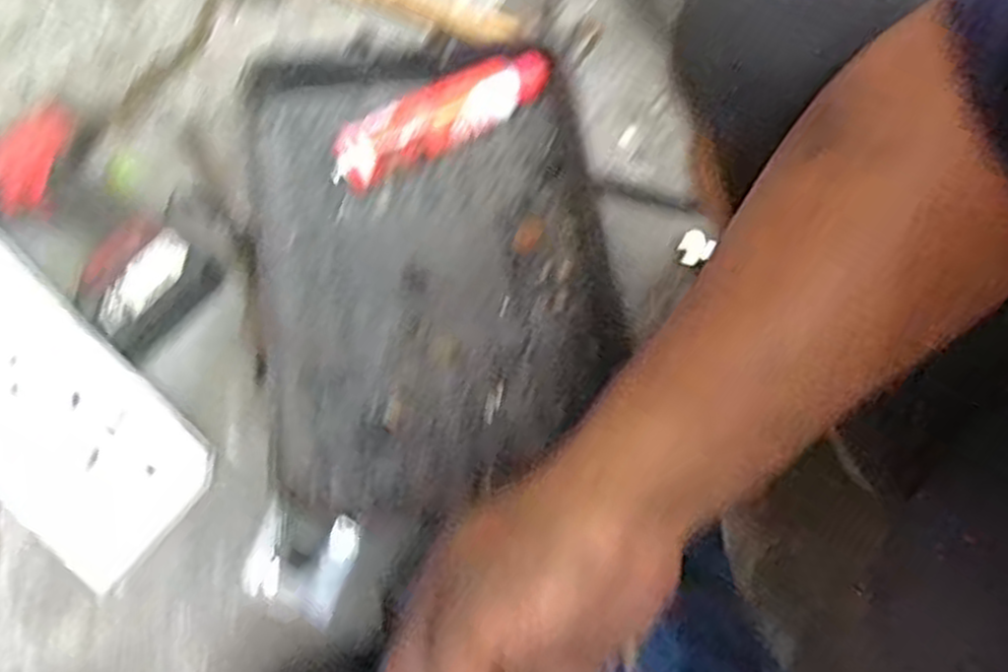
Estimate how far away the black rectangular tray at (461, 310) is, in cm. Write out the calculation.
Edge pixels: (437, 51), (437, 516)
Actual size ≈ 39.4 cm
Apparent size = 516 - 51 = 465 px
Focal length ≈ 800 px
Depth = focal length × actual size / apparent size = 800 × 39.4 / 465 = 67.8 cm
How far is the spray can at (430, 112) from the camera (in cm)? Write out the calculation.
Edge pixels: (333, 170), (553, 63)
Actual size ≈ 21.6 cm
Apparent size = √((553 - 333)² + (170 - 63)²) = 245 px
Depth = focal length × actual size / apparent size = 800 × 21.6 / 245 = 70.5 cm
